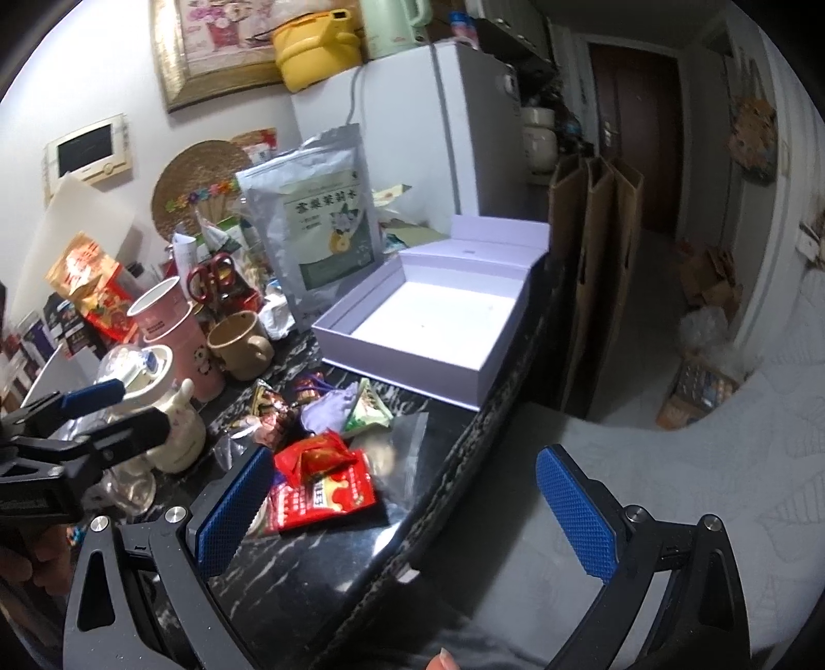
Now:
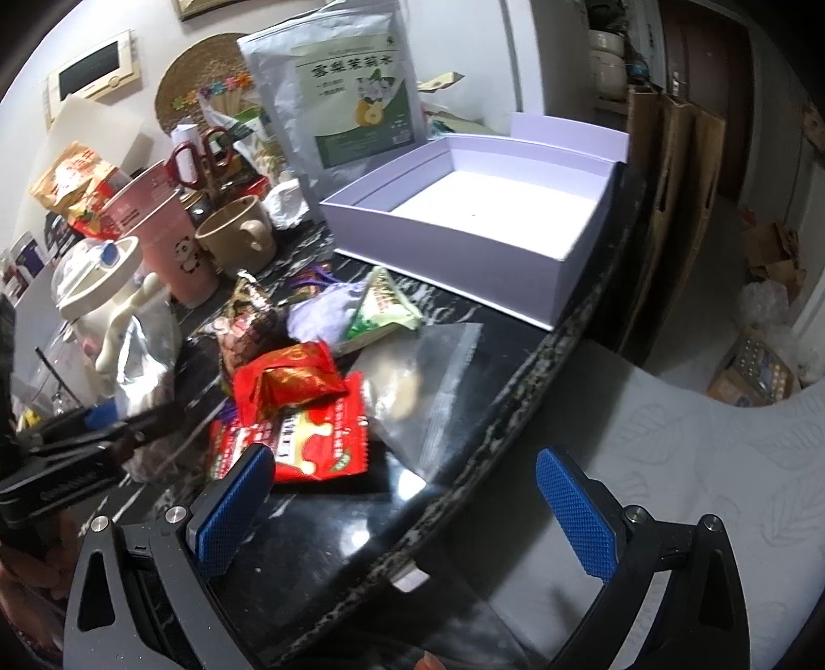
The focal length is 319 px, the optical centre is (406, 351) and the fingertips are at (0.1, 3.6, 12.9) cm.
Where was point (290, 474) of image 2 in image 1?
[324, 513]
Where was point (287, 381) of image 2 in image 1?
[318, 457]
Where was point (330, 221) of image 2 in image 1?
[318, 340]
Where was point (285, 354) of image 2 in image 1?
[314, 440]
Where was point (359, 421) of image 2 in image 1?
[365, 476]
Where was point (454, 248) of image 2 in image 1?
[409, 364]
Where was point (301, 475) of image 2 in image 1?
[333, 512]
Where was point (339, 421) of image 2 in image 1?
[352, 478]
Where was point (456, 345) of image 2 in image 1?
[414, 427]
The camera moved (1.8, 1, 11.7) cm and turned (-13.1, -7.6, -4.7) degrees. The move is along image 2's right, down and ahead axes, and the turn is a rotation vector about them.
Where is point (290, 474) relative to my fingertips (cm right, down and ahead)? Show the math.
Same point in image 1: (324, 513)
Lens distortion: large, but it mostly cancels out here
Without the rotation = (324, 513) rotated by (13.1, 7.6, 4.7) degrees = (364, 422)
Shift in x = 364 − 290 = 74 px
Pixels from centre = 364 − 406 = -42 px
Depth = (focal length × move right − pixels from centre × move ahead) ÷ shift = (319 × 1.8 − (-42) × 11.7) ÷ 74 = (574.2 − (-491.4)) ÷ 74 = 1065.6 ÷ 74 = 14.4 cm
Right of the camera ≈ -5.8 cm
Down from the camera ≈ 6.1 cm
From the fingertips = (right, down, depth) − fingertips = (-5.8, 6.1, 14.4) − (0.1, 3.6, 12.9) = (-5.9, 2.5, 1.5) cm
Would closing now pinch that exact spot? no
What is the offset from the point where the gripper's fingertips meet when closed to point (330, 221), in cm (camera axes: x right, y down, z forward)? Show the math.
Same point in image 1: (318, 340)
Lens distortion: too large to triangulate
Estimated depth ≈ 27.5 cm
Right of the camera ≈ -7.1 cm
Down from the camera ≈ -12.2 cm
From the fingertips = (right, down, depth) − fingertips = (-7.1, -12.2, 27.5) − (0.1, 3.6, 12.9) = (-7.2, -15.8, 14.6) cm
Would closing now pinch that exact spot? no
